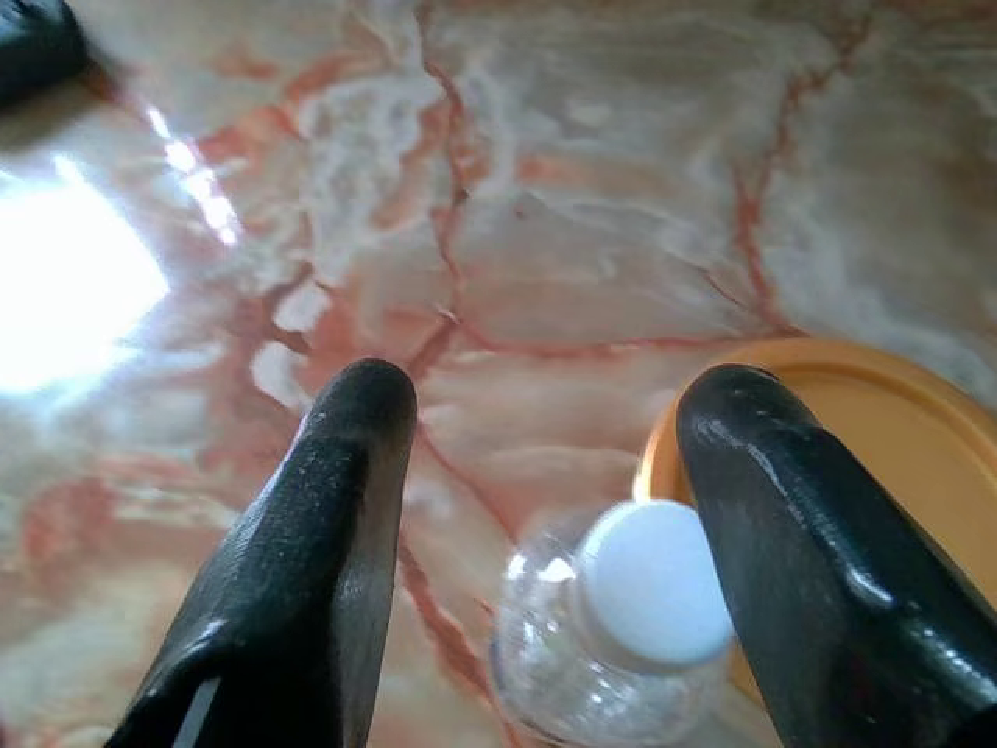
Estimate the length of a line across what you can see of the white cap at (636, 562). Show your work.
Actual span ≈ 2.7 cm
Endpoints: (620, 505), (667, 667)
Apparent span = sqrt((667 - 620)^2 + (667 - 505)^2) = 169 px
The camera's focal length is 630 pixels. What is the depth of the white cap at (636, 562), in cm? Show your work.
Depth = focal length * actual span / apparent span = 630 * 2.7 / 169 = 10.1 cm
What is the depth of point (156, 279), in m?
0.312
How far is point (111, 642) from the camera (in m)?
0.223
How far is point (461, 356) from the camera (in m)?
0.288
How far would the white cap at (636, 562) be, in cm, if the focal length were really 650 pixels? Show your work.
Depth = focal length * actual span / apparent span = 650 * 2.7 / 169 = 10.4 cm
